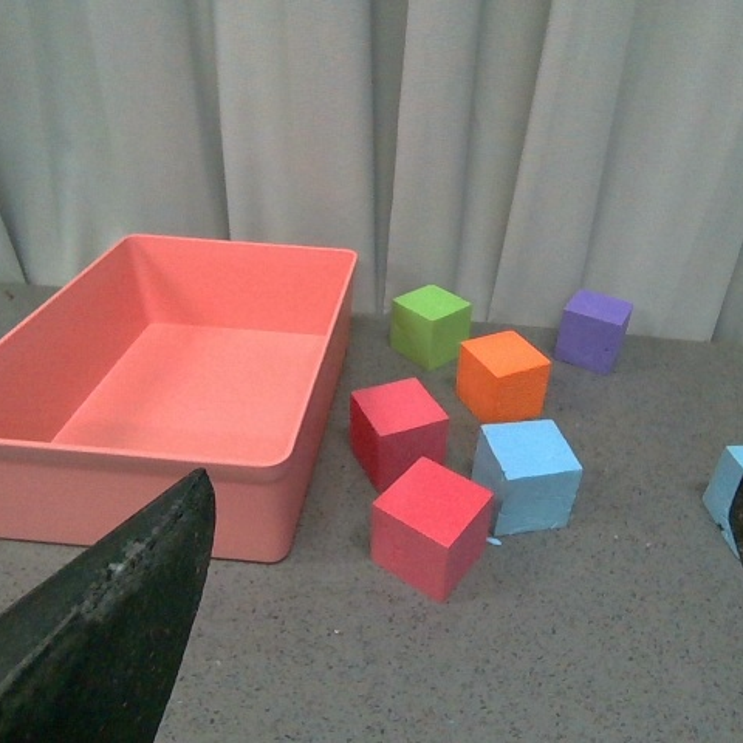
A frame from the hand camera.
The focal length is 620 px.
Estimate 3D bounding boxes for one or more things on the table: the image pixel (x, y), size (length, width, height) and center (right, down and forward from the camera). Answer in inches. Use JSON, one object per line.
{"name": "red cube", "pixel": [429, 527], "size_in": [2.5, 2.3, 2.4], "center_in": [1.6, 4.4, 16.5]}

